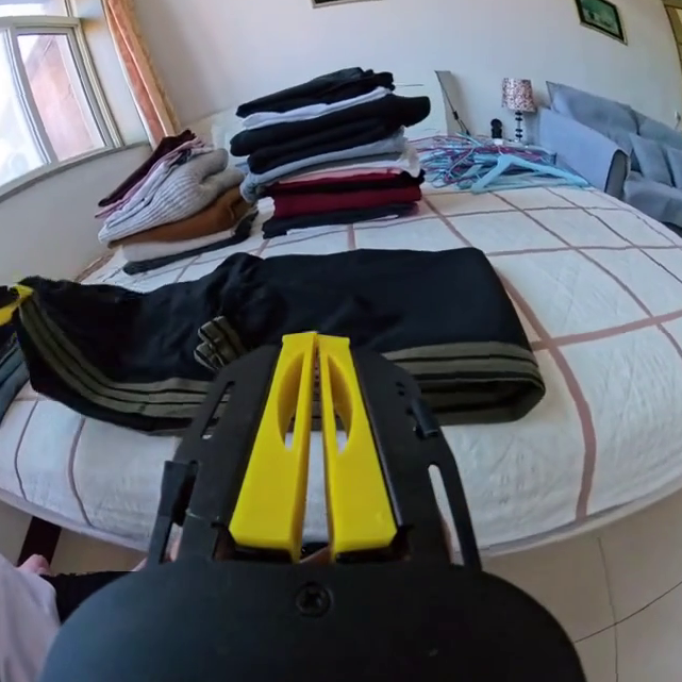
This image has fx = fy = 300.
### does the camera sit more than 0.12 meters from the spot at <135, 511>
Yes.

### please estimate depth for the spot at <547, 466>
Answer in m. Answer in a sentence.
The z-distance from the camera to the spot at <547, 466> is 0.20 meters.

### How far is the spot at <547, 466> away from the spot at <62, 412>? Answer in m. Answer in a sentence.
A straight line from the spot at <547, 466> to the spot at <62, 412> would be 0.60 meters long.

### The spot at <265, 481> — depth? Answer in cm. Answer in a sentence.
Looking through the camera, the spot at <265, 481> is about 6 centimeters away.

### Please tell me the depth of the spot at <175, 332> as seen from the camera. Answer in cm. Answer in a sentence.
The spot at <175, 332> appears at a camera distance of 36 centimeters.

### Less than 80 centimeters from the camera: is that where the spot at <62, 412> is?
Yes.

